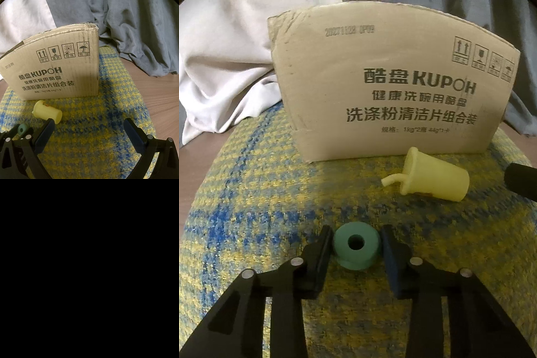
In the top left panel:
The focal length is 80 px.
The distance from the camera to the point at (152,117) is 15.7 centimetres.
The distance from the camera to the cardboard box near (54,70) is 13.3 centimetres.
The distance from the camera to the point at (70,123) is 15.9 centimetres.
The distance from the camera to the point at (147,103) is 18.4 centimetres.
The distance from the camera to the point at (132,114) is 16.1 centimetres.
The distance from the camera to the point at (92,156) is 11.3 centimetres.
